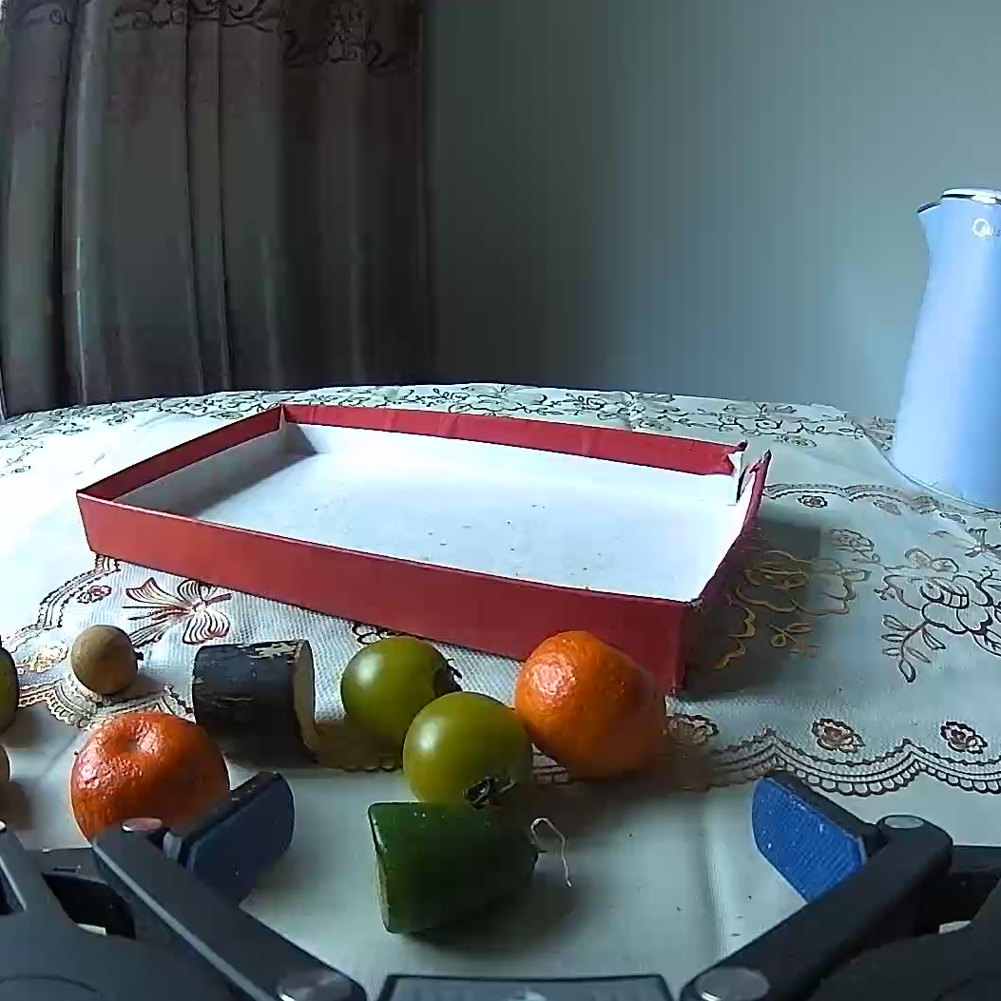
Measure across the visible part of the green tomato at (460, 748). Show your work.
True span ≈ 3.4 cm
Edge pixels: (404, 744), (531, 753)
Span in the image = √((531 − 404)² + (753 − 744)²) = 127 px
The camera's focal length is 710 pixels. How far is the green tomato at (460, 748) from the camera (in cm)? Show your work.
Distance = focal length × true span ÷ span in the image = 710 × 3.4 ÷ 127 = 19.0 cm
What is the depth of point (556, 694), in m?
0.189
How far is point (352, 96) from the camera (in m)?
0.998
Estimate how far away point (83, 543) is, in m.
0.349
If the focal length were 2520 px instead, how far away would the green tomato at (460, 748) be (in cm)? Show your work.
Distance = focal length × true span ÷ span in the image = 2520 × 3.4 ÷ 127 = 67.5 cm
